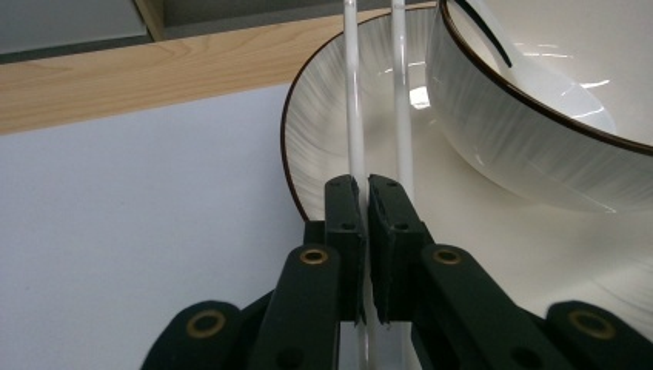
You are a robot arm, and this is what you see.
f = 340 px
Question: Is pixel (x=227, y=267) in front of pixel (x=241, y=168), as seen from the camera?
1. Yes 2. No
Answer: 1

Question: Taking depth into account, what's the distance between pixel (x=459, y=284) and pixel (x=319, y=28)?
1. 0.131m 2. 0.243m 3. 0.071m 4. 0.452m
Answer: 2

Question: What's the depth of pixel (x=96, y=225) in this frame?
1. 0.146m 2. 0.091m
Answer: 1

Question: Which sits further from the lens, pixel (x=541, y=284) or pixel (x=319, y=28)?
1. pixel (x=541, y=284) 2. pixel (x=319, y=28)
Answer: 2

